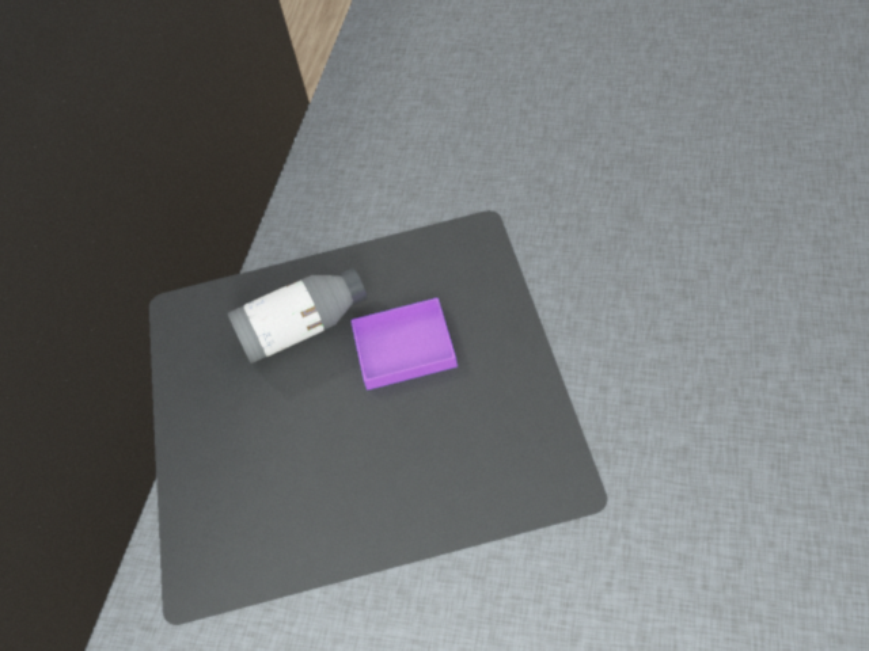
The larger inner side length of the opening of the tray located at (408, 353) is 7.5 cm.
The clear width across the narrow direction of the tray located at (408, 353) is 6.5 cm.
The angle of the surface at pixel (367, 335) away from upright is 90 deg.
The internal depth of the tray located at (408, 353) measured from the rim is 1.1 cm.
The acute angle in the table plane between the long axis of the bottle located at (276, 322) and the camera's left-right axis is 26 deg.
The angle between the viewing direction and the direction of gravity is 39 deg.
